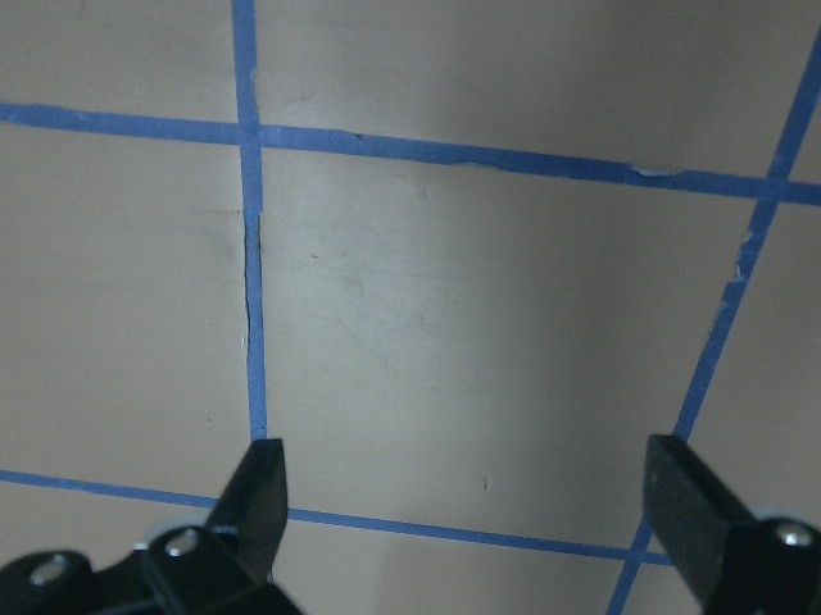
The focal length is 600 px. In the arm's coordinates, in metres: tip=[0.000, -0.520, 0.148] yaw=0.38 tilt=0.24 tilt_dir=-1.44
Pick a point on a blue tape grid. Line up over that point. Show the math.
Blue tape grid: at (748, 253)
Spot straight below the gripper: (468, 254)
Offset right in the image ~ 0.133 m
Offset up in the image ~ 0.001 m
Image right, in the arm's axes = (cos(yaw), sin(yaw)) = (cos(0.38), sin(0.38)) = (0.929, 0.371)
Image up, in the arm's axes = (-sin(yaw), cos(yaw)) = (-0.371, 0.929)
Move = offset right * image right + offset up * image up = 0.133 * (0.929, 0.371) + 0.001 * (-0.371, 0.929) = (0.123, 0.050) m
Goal = tip + move = (0.000, -0.520) + (0.123, 0.050) = (0.123, -0.470) m
Distance to move = sqrt(0.123**2 + 0.050**2) = 0.133 m
Lined up to begin with (within 0.02 m)? 0.133 >= 0.02, so no
